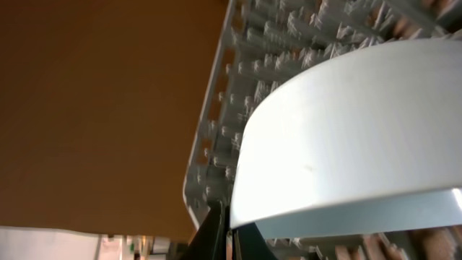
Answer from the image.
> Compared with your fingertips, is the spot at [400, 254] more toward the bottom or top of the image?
Bottom.
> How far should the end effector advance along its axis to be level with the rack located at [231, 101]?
0.381 m.
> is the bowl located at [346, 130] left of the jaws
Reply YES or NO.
NO.
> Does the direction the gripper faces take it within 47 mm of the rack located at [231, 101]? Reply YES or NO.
NO.
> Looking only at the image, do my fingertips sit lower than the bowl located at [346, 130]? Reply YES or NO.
YES.
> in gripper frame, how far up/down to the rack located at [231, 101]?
Down by 0.084 m.
